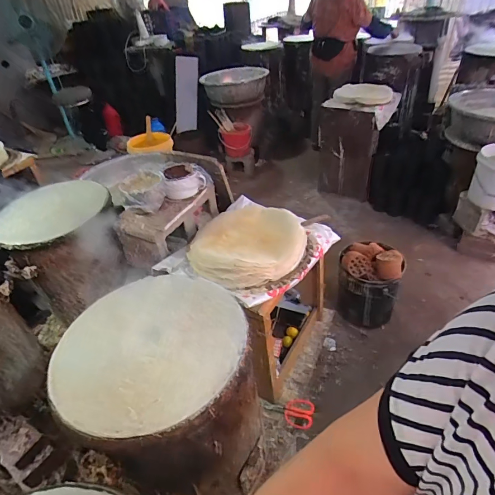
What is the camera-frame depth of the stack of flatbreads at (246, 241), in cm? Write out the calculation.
Edge pixels: (189, 246), (306, 246)
Actual span across the line of sight ~ 39.9 cm
Apparent span = 306 - 189 = 117 px
Focal length ~ 350 px
Distance from the camera = focal length * actual span / apparent span = 350 * 39.9 / 117 = 119.4 cm
